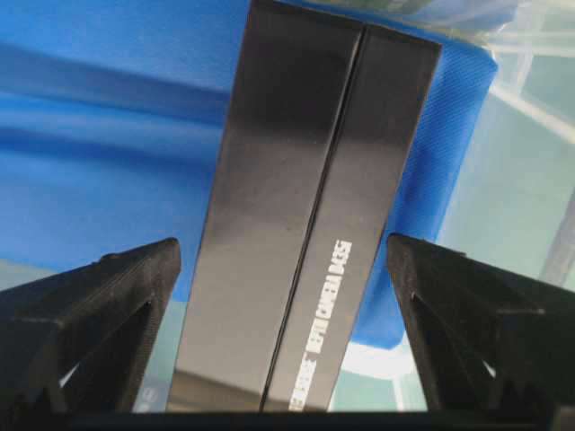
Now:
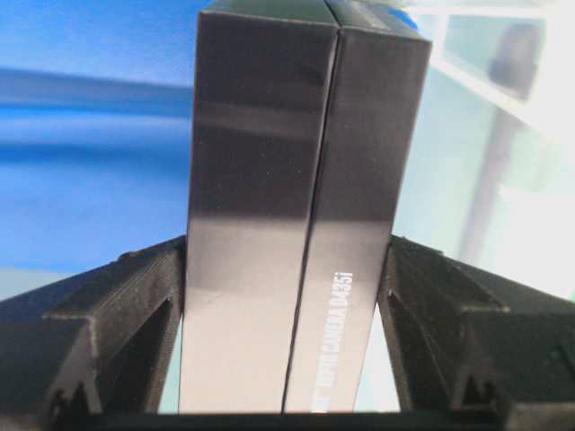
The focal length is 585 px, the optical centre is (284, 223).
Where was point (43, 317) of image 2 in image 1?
on the gripper
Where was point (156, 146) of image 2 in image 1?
[209, 160]
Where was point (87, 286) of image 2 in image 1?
on the gripper
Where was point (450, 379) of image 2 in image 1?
on the gripper
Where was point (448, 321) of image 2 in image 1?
on the gripper
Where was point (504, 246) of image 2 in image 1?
hidden
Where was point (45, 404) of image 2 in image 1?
on the gripper
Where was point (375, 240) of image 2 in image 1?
moved
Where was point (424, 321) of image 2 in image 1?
on the gripper
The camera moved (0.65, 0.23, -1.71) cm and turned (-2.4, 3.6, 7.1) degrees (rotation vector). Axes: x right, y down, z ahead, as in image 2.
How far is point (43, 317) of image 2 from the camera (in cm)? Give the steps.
Match in image 1: it moves with the camera, so can't triangulate
Estimated depth ≈ 9.4 cm
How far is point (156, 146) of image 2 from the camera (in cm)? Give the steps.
Match in image 1: (209, 160)
Lens distortion: small
Corrected for the turn = (209, 160) rotated by (2.4, -3.6, -7.1) degrees = (162, 147)
Shift in x = 162 - 156 = 6 px, too small to triangulate
Estimated depth ≈ 27.7 cm
